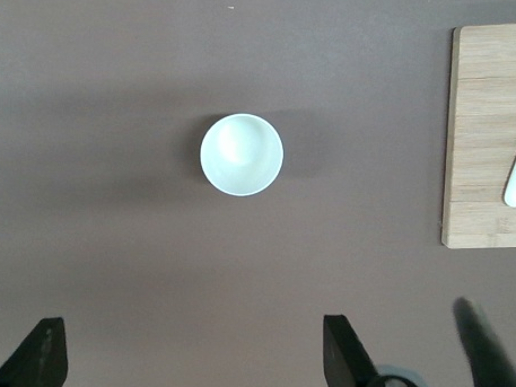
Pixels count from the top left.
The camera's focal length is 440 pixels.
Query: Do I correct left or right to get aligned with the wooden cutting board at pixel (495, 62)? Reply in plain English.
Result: To line up with the wooden cutting board at pixel (495, 62), the gripper must shift right.
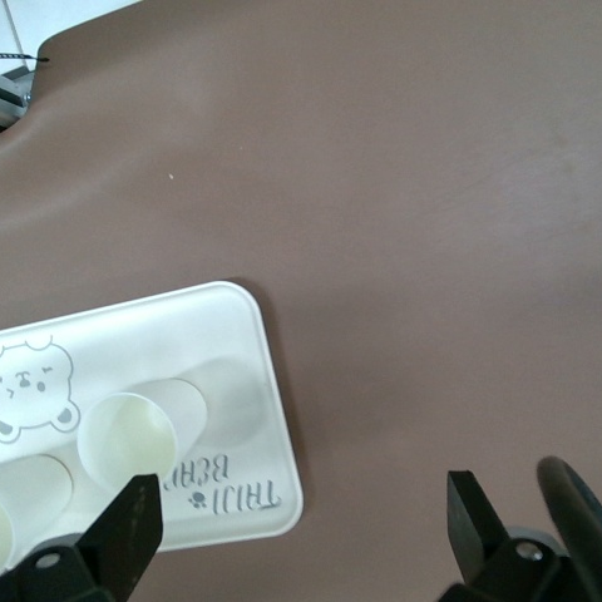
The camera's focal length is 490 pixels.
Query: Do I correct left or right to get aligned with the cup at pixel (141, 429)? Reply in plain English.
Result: To line up with the cup at pixel (141, 429), the gripper must shift left.
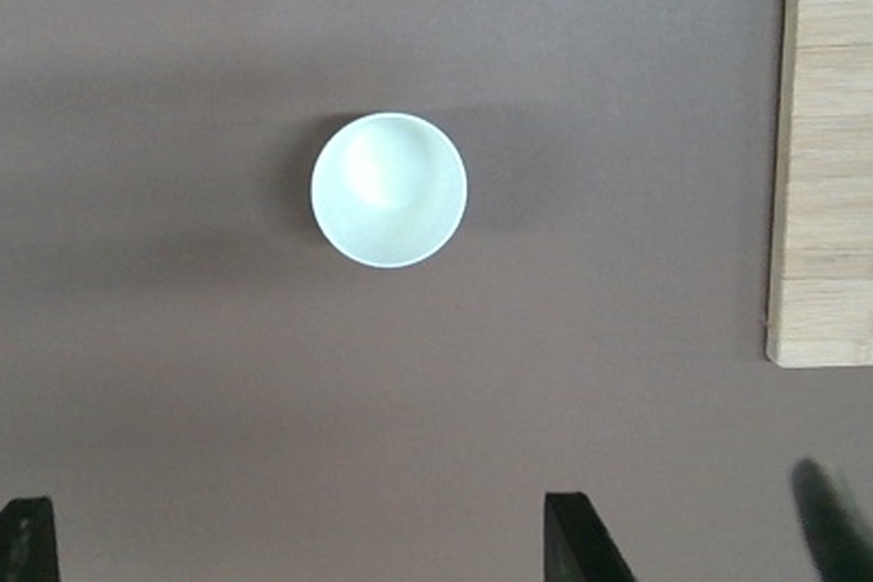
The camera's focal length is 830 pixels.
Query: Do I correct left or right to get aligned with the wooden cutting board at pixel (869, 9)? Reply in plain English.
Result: To line up with the wooden cutting board at pixel (869, 9), the gripper must shift right.
